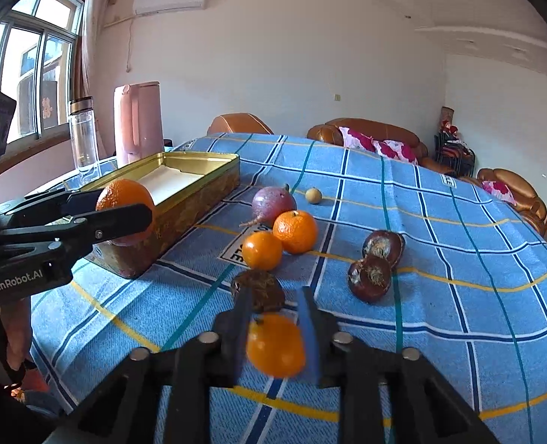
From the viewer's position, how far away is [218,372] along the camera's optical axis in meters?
0.066

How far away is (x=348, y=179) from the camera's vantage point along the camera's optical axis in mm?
410

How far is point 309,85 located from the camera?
2.433 metres

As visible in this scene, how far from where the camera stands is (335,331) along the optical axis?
0.083 meters

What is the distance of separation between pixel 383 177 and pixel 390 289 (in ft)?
0.910

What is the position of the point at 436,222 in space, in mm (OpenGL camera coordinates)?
(263, 2, -303)

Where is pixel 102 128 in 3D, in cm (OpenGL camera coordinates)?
(-180.7, 102.8, -180.9)

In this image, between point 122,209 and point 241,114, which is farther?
point 241,114

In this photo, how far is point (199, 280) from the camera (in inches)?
7.46

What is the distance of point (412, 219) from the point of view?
1.017 feet

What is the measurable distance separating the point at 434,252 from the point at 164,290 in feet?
1.014

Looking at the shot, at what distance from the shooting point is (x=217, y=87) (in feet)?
7.098

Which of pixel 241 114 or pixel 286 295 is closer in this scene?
pixel 286 295

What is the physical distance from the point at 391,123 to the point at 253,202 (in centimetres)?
355.6

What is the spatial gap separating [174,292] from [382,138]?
313.3cm

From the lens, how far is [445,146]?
285.6cm

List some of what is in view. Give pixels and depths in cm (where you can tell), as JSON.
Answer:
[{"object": "small tan ball", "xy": [313, 195], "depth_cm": 34.0}, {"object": "glass bottle", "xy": [82, 133]}, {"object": "purple fruit", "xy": [272, 201], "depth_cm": 25.1}, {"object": "dark shrivelled fruit", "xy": [260, 287], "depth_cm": 15.9}, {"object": "pink kettle", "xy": [139, 122], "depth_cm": 43.6}]

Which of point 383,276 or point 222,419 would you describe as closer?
point 222,419
